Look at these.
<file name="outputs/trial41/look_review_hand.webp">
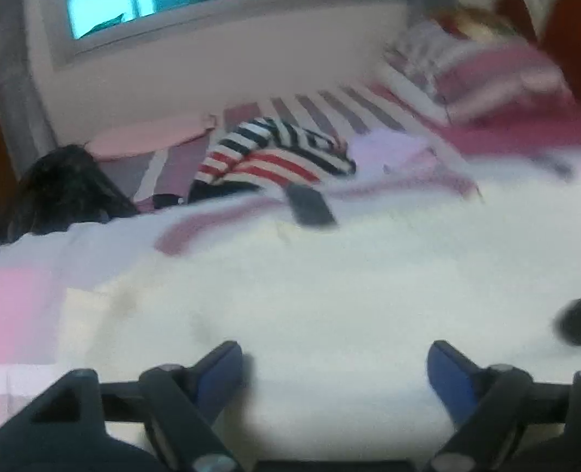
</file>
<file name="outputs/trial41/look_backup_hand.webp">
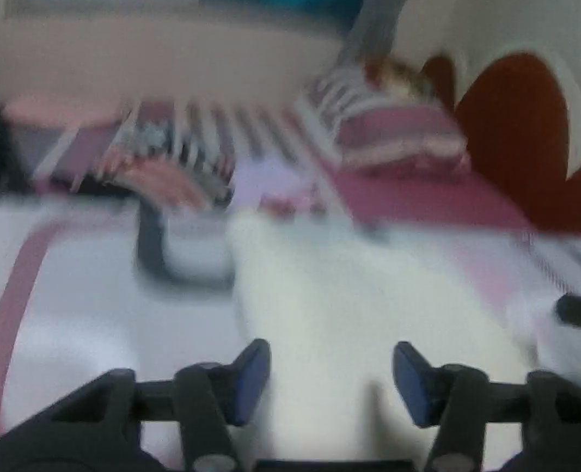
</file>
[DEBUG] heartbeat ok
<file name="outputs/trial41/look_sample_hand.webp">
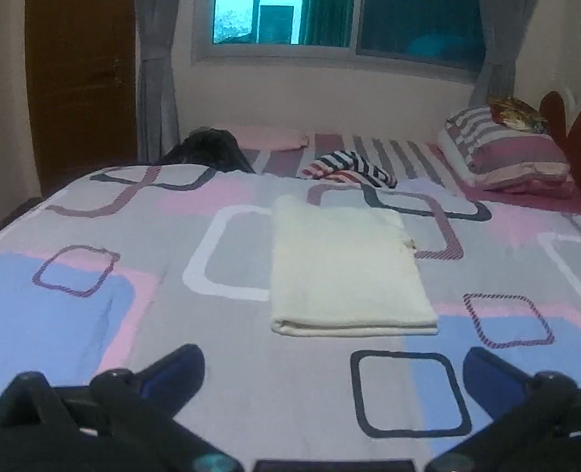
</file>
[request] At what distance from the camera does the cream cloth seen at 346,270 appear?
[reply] around 48.1 cm
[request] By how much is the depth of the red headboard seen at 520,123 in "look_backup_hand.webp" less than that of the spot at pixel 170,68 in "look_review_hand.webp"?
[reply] 29.2 cm
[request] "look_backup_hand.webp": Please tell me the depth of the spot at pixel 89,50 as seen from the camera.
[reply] around 147.8 cm
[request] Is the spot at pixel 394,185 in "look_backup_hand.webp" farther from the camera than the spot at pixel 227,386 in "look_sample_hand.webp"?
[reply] yes
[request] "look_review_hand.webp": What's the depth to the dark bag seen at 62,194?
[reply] around 65.1 cm
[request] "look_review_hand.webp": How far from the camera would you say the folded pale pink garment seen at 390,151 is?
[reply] around 94.9 cm
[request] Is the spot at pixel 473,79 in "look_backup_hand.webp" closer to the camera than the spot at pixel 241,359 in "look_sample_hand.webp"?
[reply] no
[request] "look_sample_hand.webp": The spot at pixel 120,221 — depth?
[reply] around 60.8 cm
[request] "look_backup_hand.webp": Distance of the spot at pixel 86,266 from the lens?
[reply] around 28.5 cm
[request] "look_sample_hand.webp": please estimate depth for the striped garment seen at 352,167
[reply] around 124.6 cm
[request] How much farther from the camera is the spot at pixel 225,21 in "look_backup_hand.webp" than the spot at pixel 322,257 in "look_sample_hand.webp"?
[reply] 110.6 cm
